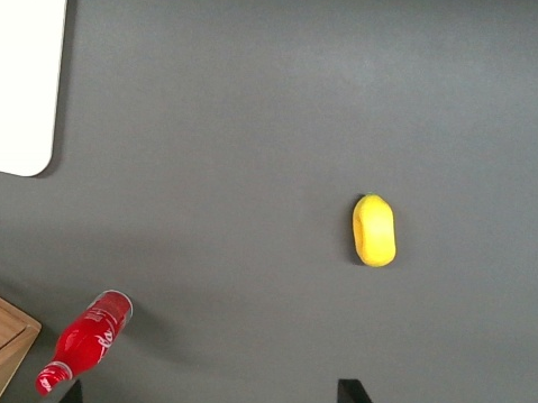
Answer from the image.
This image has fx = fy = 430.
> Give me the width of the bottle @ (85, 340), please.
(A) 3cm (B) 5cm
(B) 5cm
